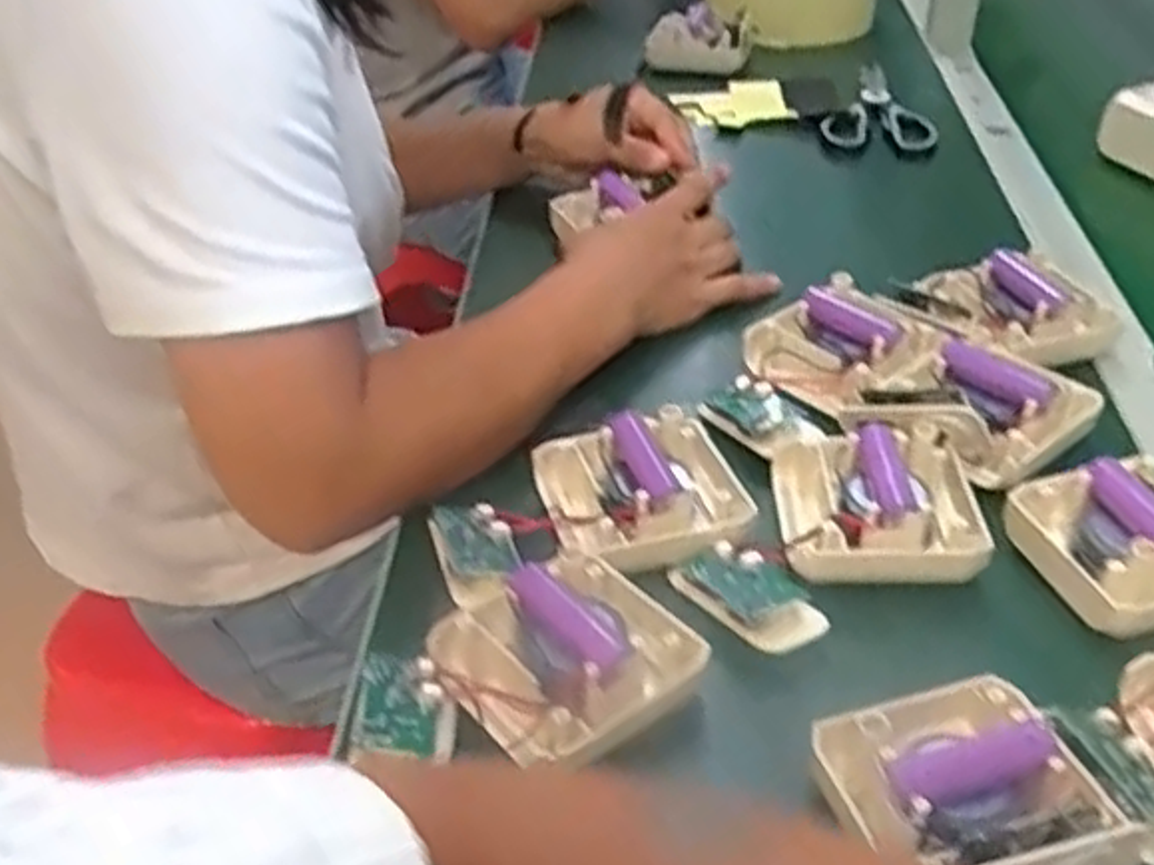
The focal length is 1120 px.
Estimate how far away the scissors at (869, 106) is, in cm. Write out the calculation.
Opposite edges: (859, 73), (933, 152)
Real size parallel to the image plane ~ 9.7 cm
Size in the image = sqrt((933 - 859)**2 + (152 - 73)**2) = 108 px
Distance = focal length * real size / size in the image = 1120 * 9.7 / 108 = 100.6 cm
